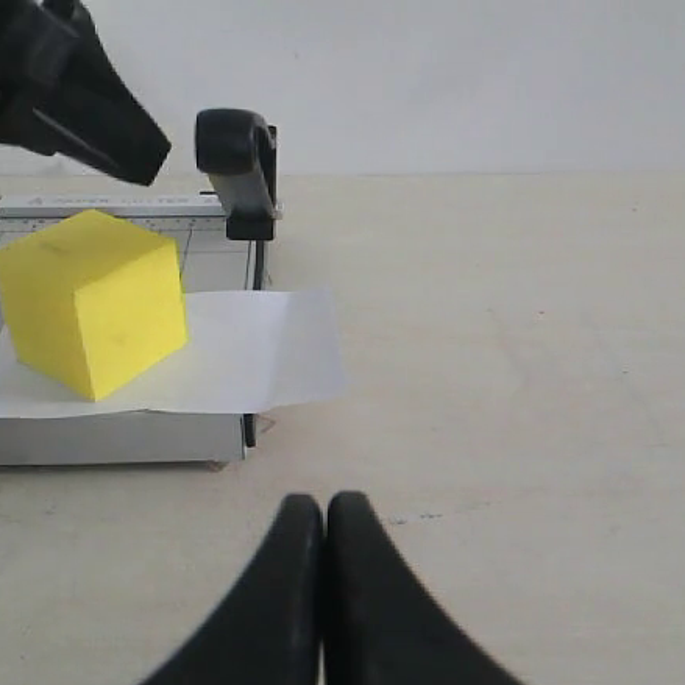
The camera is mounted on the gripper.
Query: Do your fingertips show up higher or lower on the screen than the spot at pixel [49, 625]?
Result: Higher.
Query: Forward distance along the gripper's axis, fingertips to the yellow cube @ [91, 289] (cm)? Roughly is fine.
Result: Approx. 22 centimeters.
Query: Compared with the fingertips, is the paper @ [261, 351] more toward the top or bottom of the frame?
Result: Top.
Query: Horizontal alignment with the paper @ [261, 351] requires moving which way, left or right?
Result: Left.
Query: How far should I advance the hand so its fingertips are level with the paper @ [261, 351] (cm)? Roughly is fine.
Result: Approx. 27 centimeters.
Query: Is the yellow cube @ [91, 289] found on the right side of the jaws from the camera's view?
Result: Nope.
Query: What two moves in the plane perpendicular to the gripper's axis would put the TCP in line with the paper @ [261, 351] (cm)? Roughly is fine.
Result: 3 centimeters to the left; 7 centimeters down.
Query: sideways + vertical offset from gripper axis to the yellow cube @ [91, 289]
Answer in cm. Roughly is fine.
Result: 10 centimeters to the left; 2 centimeters down.
